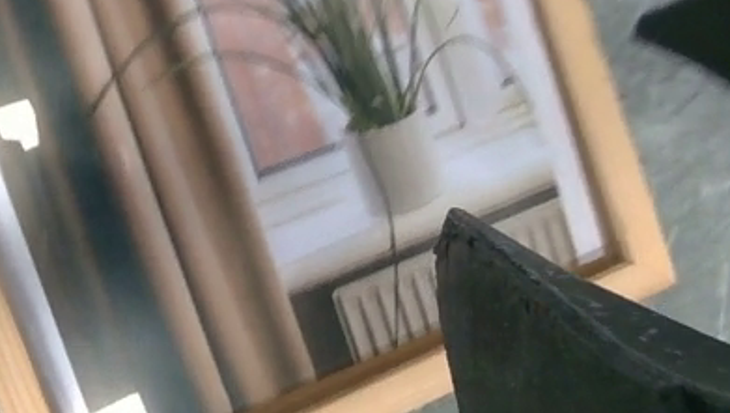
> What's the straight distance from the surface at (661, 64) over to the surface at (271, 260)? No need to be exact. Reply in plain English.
The segment joining the surface at (661, 64) and the surface at (271, 260) has a length of 25 cm.
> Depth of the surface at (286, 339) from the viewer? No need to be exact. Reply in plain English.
The scene depth at the surface at (286, 339) is 41 cm.
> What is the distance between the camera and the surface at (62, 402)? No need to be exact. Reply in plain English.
The z-distance from the camera to the surface at (62, 402) is 37 cm.
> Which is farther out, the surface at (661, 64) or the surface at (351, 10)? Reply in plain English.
Between the surface at (351, 10) and the surface at (661, 64), the one that lies farther from the camera is the surface at (661, 64).
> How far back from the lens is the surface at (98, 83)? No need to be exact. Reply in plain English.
The range from the camera to the surface at (98, 83) is 36 cm.
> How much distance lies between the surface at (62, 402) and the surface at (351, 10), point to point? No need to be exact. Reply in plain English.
The segment joining the surface at (62, 402) and the surface at (351, 10) has a length of 24 cm.
